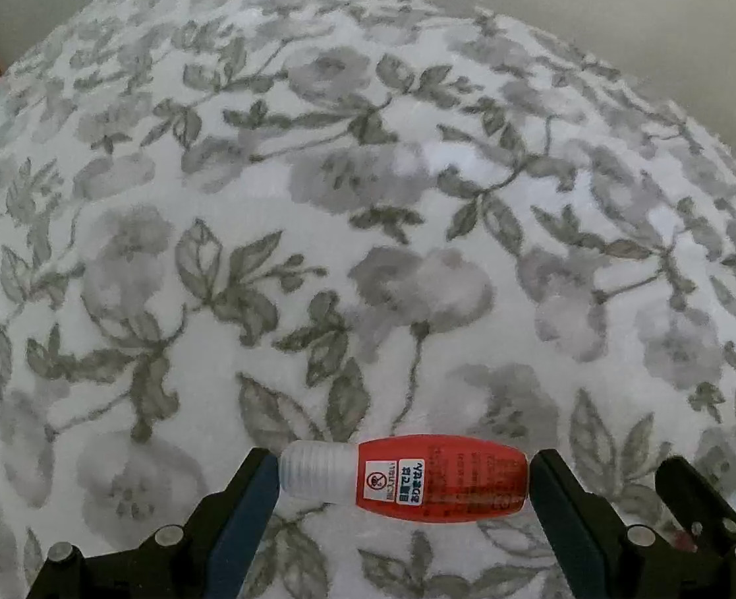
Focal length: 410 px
The estimated distance from the small red bottle at (441, 475) to the floral blanket at (336, 192) is 5.9 inches.
In this image, the depth of the floral blanket at (336, 192) is roughly 8.1 inches.
From where the picture was taken, the small red bottle at (441, 475) is about 4.0 inches away.
The camera depth at the surface at (468, 429) is 6.3 inches.
Looking at the surface at (509, 85) and the surface at (280, 369), the camera sits closer to the surface at (280, 369).
The distance separating the surface at (464, 256) and the surface at (509, 85) is roughly 6.5 inches.
